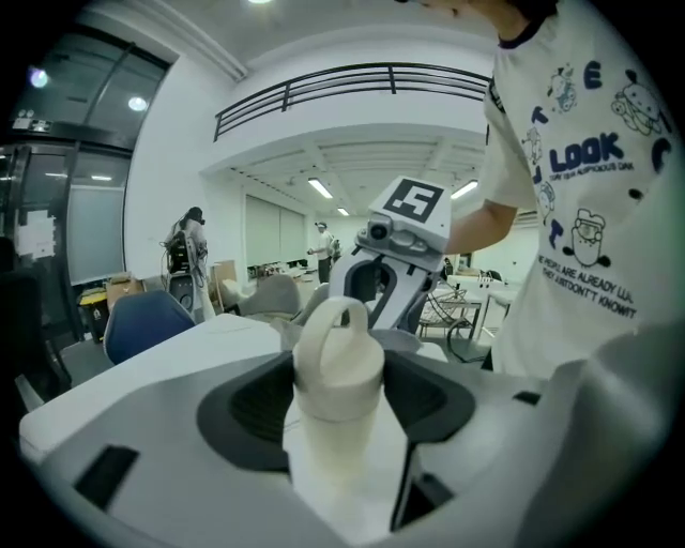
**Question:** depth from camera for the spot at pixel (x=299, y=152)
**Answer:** approximately 2.26 m

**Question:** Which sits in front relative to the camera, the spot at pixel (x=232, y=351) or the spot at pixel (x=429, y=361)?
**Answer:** the spot at pixel (x=429, y=361)

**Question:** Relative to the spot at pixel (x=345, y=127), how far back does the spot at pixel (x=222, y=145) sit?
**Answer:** approximately 0.34 m

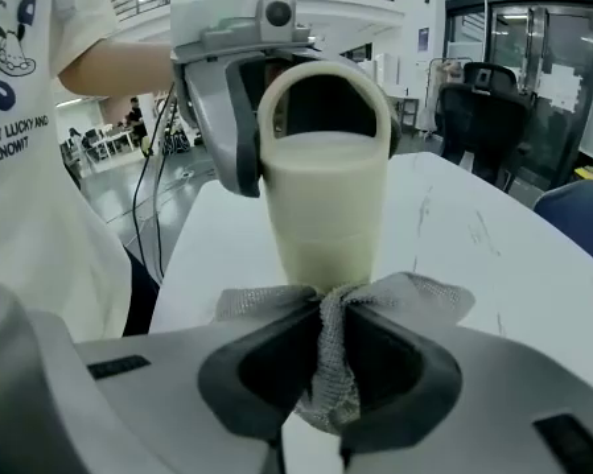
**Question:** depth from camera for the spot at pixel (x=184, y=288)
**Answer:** approximately 0.25 m

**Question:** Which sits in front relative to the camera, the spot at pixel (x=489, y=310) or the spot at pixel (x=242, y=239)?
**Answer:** the spot at pixel (x=489, y=310)

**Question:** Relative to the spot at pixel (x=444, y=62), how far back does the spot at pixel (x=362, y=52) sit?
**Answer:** approximately 1.56 m

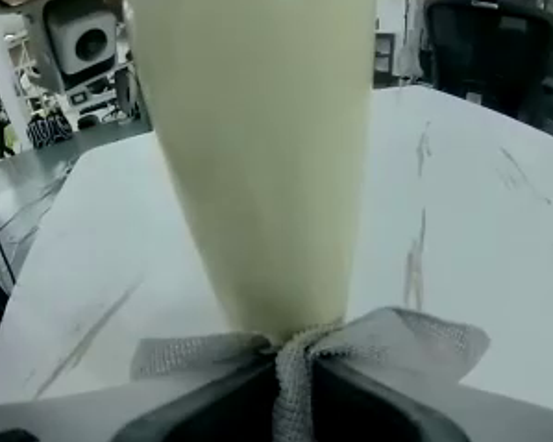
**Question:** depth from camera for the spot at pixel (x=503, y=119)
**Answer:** approximately 0.37 m

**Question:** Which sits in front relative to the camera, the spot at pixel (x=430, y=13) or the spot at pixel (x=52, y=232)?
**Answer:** the spot at pixel (x=52, y=232)

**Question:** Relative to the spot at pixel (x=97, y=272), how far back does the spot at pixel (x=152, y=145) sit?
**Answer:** approximately 0.19 m

